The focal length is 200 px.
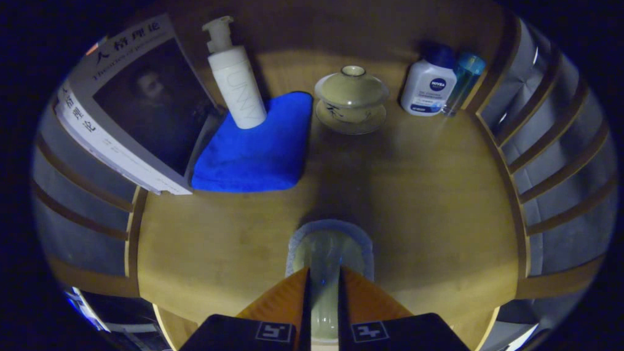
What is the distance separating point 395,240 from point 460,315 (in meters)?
0.14

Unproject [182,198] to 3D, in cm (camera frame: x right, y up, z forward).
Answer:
(-17.0, -3.0, 21.7)

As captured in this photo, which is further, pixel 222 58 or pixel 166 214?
pixel 166 214

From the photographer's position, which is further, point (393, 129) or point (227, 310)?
point (393, 129)

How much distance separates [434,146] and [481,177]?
0.08 metres

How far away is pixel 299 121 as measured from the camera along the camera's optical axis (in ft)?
0.78

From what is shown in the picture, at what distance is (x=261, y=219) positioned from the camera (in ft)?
0.63

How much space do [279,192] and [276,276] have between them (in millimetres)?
98

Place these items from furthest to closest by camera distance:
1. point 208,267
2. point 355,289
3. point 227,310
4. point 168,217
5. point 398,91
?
1. point 398,91
2. point 168,217
3. point 208,267
4. point 227,310
5. point 355,289

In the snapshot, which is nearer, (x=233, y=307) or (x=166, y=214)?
(x=233, y=307)

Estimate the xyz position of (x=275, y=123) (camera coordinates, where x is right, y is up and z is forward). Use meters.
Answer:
(-0.047, 0.075, 0.239)

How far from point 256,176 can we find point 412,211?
0.544 ft

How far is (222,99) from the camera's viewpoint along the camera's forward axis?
26.1 centimetres

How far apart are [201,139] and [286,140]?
12.5 cm

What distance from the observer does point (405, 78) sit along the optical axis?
21.4 centimetres

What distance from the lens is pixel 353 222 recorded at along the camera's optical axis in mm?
180

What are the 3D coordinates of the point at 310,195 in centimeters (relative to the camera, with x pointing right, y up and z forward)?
(-0.2, -2.3, 20.0)

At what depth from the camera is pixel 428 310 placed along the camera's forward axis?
121 millimetres

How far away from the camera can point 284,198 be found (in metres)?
0.20

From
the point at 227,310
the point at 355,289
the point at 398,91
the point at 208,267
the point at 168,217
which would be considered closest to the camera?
the point at 355,289

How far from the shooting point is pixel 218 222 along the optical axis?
19.5cm

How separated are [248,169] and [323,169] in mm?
81

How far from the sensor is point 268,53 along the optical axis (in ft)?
0.62
